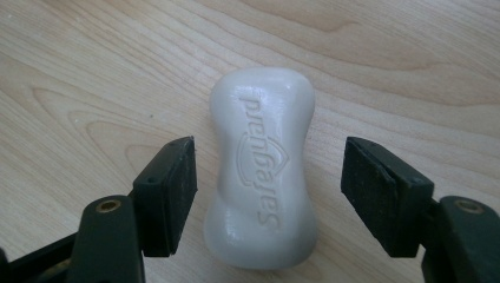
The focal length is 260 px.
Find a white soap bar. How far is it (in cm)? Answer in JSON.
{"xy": [260, 228], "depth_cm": 10.4}
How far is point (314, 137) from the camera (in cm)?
13.9
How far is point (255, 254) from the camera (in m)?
0.106
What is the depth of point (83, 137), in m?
0.151
